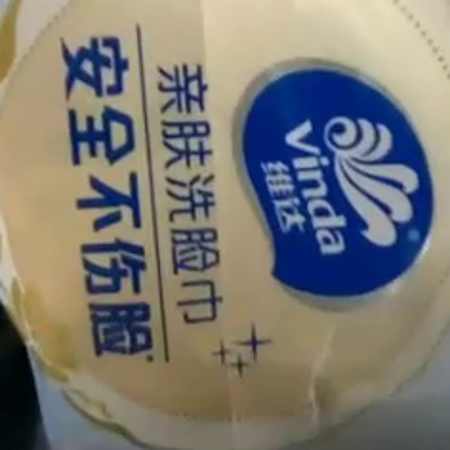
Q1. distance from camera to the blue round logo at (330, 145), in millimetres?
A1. Its depth is about 70 mm.

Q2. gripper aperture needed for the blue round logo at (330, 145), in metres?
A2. About 0.020 m, judging by the image.

